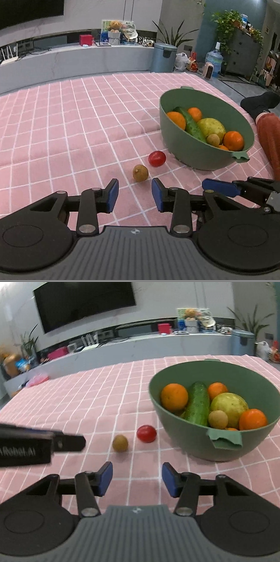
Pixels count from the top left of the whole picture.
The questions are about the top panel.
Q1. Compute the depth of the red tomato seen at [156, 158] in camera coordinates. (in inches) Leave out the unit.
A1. 10.1

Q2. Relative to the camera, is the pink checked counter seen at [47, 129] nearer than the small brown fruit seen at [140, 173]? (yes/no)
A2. no

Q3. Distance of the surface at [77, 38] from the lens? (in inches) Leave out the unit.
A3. 57.7

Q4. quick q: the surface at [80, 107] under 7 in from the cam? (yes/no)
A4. no

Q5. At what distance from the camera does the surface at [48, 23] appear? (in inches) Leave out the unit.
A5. 45.1

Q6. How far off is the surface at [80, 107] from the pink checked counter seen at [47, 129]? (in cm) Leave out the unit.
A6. 10.4

